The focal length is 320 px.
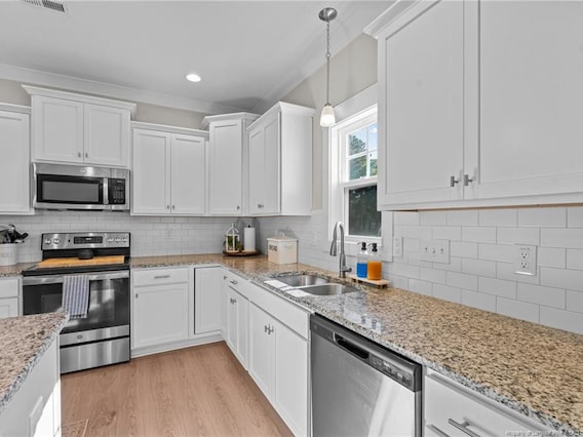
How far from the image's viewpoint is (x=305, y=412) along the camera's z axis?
5.38 feet

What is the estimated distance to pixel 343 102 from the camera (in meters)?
2.42

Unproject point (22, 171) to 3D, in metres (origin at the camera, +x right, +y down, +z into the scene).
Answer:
(-2.40, -0.41, 2.77)

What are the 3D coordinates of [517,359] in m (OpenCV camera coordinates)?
(0.68, 0.43, 0.96)

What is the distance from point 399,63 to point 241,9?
1.28 m

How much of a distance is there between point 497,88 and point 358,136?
1.35 metres

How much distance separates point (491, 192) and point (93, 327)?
3.09 metres

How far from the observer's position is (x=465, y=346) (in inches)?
41.6

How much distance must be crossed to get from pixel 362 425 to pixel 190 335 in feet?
7.64

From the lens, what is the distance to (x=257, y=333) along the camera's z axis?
2270 mm

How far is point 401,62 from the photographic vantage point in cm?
152

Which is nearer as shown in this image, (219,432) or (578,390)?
(578,390)

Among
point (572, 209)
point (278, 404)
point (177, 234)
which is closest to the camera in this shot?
point (572, 209)

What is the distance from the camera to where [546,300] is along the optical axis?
4.15ft

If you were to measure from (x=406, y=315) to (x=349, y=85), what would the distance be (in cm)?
171

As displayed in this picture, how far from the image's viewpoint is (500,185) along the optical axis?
1113 mm

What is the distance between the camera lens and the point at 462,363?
0.93 meters

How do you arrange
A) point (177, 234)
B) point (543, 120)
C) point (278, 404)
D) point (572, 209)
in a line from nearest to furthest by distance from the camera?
1. point (543, 120)
2. point (572, 209)
3. point (278, 404)
4. point (177, 234)

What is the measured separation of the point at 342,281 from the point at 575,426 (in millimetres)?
1483

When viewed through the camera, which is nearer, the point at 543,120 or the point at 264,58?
the point at 543,120

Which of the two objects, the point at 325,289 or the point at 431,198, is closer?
the point at 431,198

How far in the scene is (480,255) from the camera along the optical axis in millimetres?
1501

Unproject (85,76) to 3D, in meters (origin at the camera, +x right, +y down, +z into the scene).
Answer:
(-2.06, -1.42, 3.12)
